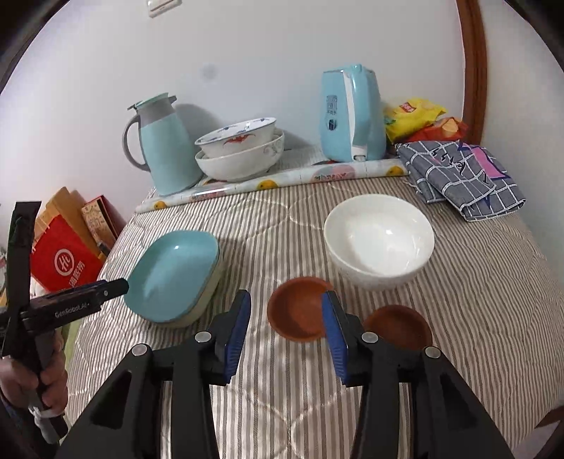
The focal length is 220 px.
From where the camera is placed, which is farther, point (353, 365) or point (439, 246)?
point (439, 246)

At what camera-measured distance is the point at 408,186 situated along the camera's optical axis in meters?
0.351

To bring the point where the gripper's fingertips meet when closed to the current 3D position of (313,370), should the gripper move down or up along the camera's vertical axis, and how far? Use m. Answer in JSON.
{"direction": "down", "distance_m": 0.088}

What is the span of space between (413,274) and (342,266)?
0.231 ft

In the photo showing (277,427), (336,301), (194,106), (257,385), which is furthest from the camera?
(194,106)

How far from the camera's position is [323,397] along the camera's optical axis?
16.1cm

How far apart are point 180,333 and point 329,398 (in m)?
0.185

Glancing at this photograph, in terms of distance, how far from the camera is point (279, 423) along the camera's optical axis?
0.148m

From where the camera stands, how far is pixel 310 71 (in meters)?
0.392

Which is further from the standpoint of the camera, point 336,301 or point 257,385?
point 257,385

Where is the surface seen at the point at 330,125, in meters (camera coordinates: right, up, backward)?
(0.087, 0.228, -0.381)

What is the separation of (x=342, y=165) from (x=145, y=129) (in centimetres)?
41.8

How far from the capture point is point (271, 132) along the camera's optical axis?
394mm

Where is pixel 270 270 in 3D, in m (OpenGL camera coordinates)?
(-0.020, -0.039, -0.274)

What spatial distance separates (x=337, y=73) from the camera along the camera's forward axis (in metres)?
0.306

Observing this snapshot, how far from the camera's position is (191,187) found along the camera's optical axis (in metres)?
0.469

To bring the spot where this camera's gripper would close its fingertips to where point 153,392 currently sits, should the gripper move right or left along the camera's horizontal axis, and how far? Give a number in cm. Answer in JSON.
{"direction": "left", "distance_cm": 4.8}

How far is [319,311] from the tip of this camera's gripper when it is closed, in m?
0.102

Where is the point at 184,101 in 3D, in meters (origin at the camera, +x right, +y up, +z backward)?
(-0.258, 0.351, -0.423)

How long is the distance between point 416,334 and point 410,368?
137 mm

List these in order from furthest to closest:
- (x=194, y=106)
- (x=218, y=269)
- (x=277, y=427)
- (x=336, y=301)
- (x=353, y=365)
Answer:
(x=194, y=106) → (x=218, y=269) → (x=277, y=427) → (x=336, y=301) → (x=353, y=365)

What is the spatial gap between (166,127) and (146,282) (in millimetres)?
324

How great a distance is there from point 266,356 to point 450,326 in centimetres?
20.6

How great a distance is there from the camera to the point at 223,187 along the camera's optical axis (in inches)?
15.68

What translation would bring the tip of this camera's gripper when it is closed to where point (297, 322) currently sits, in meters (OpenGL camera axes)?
(0.011, -0.048, -0.084)

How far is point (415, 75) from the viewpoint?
366 mm

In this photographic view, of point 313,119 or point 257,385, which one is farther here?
point 313,119
